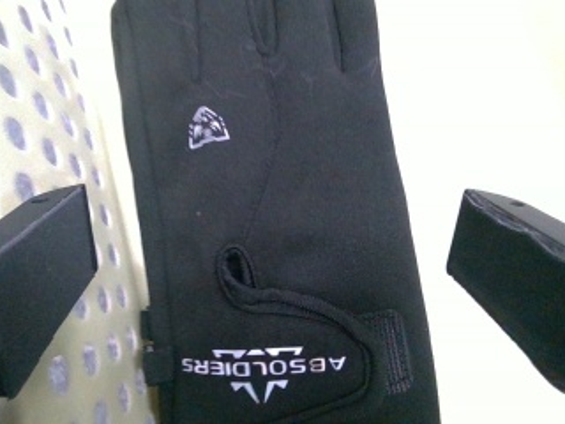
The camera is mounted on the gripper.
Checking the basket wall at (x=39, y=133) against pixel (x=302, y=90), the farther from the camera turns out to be pixel (x=302, y=90).
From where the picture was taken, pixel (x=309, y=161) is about 128 mm away.
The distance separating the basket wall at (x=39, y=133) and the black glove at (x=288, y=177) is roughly 76 mm.
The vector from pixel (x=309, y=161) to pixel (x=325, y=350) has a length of 59 mm.
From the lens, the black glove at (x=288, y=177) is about 126 mm away.
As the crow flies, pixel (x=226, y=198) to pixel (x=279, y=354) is 50 mm.
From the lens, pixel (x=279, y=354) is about 111 mm away.
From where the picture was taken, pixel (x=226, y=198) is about 124 mm away.
